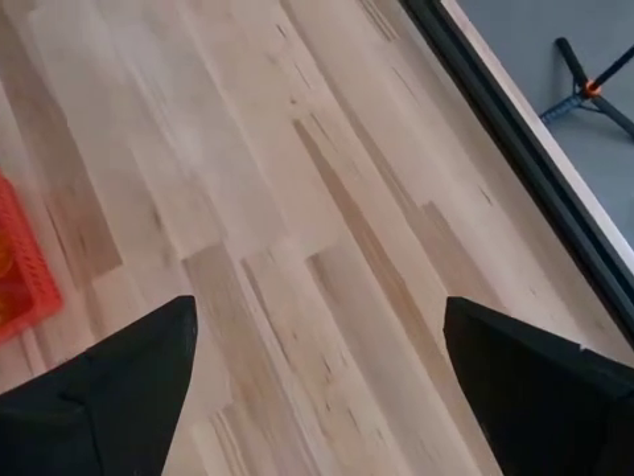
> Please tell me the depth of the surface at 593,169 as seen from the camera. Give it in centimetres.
124.7 centimetres
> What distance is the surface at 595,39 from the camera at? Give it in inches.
53.0 inches
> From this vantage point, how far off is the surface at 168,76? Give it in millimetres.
380 millimetres
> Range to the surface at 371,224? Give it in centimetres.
34.8 centimetres
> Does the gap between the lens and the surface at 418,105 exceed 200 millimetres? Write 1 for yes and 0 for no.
1
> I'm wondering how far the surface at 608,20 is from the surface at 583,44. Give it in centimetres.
11.6 centimetres
